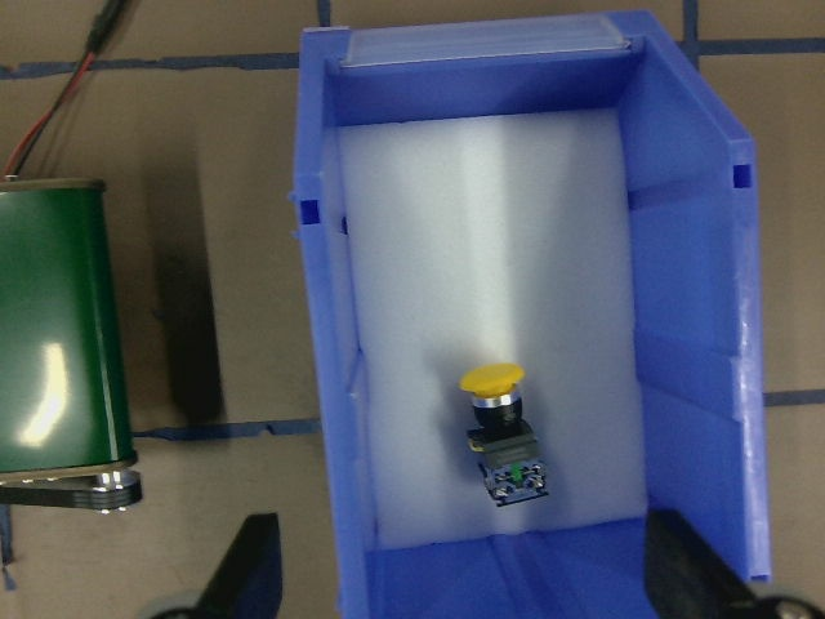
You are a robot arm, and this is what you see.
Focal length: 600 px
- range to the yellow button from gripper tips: 20 centimeters
